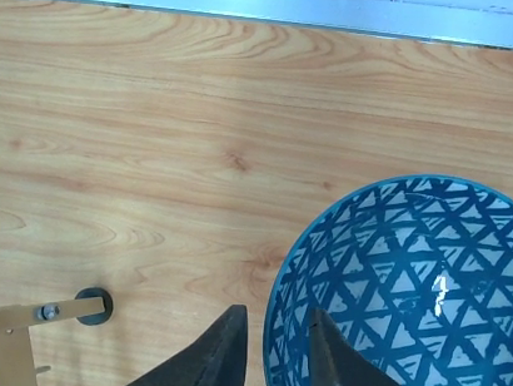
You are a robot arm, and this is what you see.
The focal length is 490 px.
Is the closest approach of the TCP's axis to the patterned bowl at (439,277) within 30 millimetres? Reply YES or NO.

NO

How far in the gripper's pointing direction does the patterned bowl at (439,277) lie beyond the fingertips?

1.9 inches

